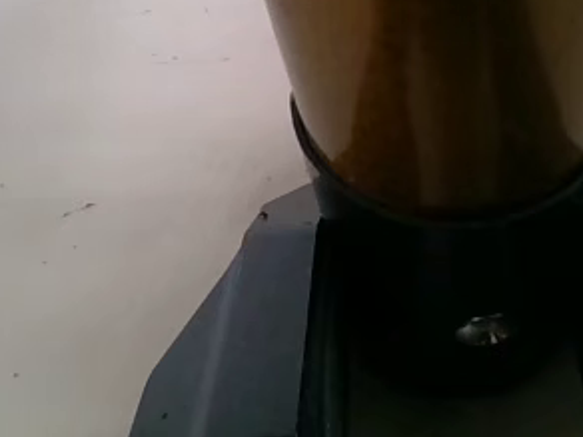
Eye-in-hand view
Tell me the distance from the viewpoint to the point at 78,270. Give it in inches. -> 4.3 in
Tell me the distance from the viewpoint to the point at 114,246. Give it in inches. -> 4.3 in
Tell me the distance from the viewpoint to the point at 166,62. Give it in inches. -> 5.2 in
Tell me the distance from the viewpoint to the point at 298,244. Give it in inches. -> 3.0 in
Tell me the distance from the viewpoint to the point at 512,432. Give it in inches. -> 3.5 in
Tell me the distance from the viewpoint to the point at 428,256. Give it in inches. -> 2.8 in
